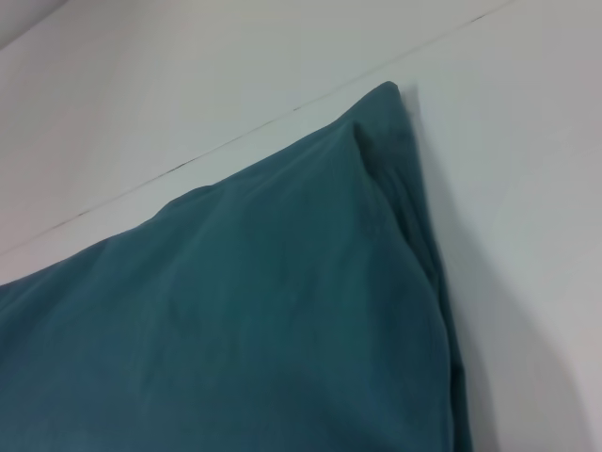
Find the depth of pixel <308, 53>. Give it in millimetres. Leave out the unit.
453
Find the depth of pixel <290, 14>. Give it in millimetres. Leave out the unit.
508
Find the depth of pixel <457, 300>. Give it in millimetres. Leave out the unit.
258
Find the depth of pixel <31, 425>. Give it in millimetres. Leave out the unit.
369
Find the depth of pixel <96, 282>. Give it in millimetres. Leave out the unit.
419
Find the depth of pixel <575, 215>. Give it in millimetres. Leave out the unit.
251
